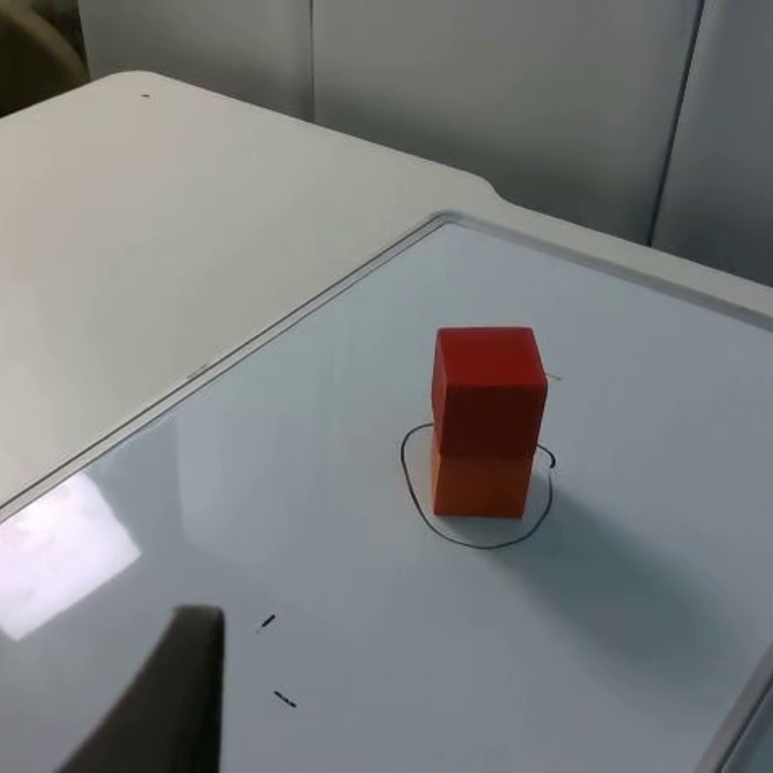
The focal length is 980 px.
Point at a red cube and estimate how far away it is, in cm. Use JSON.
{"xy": [488, 393], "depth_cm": 48.9}
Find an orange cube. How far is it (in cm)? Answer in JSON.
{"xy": [488, 480], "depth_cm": 53.1}
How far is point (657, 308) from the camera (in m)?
0.707
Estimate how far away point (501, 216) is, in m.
0.830
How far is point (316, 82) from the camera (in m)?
1.045
